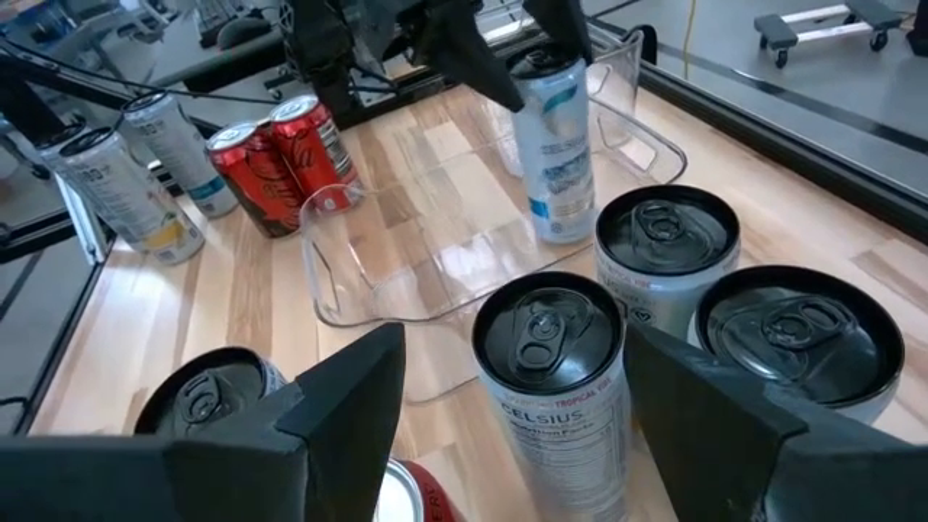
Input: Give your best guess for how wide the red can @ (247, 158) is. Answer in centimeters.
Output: 6 cm
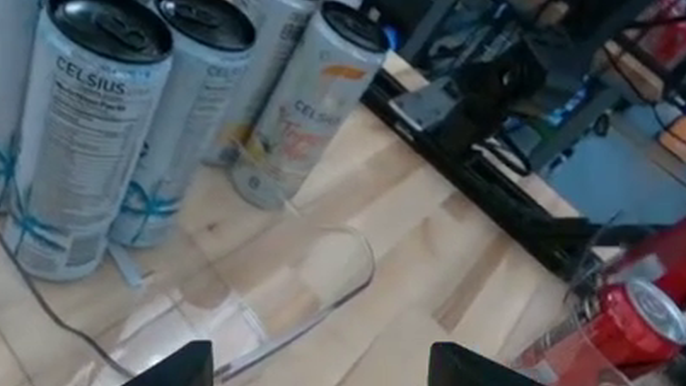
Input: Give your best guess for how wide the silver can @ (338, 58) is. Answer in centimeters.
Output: 5 cm
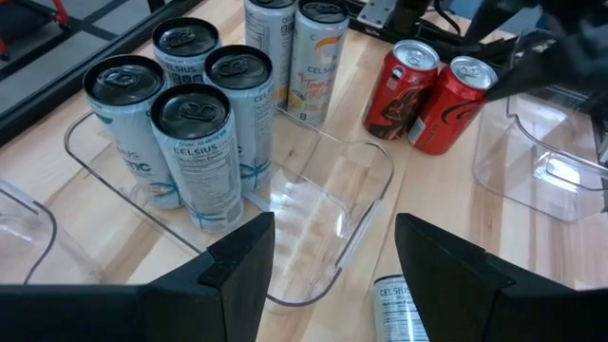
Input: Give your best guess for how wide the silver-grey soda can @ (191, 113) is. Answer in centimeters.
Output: 5 cm
